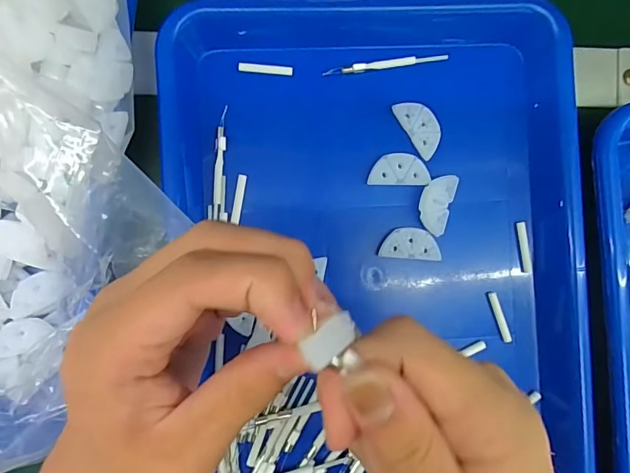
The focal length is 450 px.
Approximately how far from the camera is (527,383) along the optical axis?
11.67 inches

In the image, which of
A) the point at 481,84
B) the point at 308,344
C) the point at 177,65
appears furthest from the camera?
the point at 481,84

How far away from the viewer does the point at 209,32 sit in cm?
26.3

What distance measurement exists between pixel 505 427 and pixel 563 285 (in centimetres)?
17.4

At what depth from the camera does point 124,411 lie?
0.148 metres

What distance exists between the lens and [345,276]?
29.2 centimetres

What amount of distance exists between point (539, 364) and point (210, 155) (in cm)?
25.3

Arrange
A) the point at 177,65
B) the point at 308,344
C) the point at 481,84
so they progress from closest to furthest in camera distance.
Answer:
1. the point at 308,344
2. the point at 177,65
3. the point at 481,84

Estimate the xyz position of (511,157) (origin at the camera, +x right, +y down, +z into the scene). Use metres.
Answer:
(0.129, -0.052, 0.293)

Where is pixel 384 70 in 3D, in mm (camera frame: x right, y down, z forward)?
(45, -107, 287)

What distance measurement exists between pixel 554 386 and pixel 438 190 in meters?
0.147

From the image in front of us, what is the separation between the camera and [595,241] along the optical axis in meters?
0.277

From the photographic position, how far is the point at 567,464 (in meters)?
0.280

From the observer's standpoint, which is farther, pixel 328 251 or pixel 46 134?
pixel 328 251

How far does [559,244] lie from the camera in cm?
27.9

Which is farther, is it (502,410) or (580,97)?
(580,97)

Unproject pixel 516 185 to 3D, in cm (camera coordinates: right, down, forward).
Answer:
(13.3, -3.3, 29.4)

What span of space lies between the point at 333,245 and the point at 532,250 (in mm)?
130

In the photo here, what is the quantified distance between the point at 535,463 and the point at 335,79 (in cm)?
23.4

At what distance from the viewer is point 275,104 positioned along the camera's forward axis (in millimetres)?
287

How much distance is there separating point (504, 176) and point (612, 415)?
16.1cm

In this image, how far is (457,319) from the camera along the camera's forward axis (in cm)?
29.4

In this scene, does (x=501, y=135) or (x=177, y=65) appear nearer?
(x=177, y=65)
